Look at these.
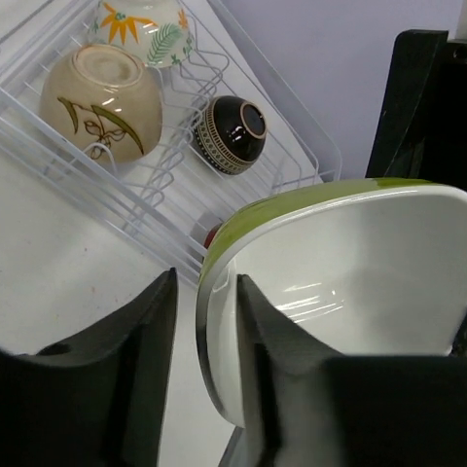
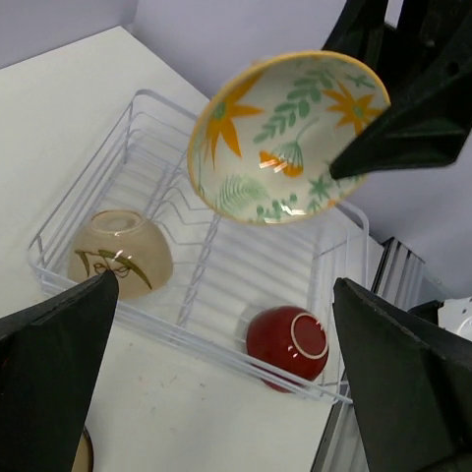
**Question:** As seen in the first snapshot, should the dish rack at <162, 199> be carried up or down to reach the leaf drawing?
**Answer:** Up

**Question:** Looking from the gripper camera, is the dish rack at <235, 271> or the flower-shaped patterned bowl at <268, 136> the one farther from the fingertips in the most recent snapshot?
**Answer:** The dish rack

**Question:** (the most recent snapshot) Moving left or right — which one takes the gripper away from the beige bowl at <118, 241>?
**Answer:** Right

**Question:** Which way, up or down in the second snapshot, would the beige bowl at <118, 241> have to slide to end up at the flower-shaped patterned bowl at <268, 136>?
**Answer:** Up

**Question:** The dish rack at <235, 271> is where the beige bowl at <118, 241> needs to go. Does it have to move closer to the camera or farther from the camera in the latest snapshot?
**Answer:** Farther

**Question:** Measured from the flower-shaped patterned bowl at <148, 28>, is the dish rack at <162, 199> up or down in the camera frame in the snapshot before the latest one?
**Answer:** Down

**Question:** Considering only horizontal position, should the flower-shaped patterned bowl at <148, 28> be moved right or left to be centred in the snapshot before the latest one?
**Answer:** Right

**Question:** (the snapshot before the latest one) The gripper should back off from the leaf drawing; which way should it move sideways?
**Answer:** Right

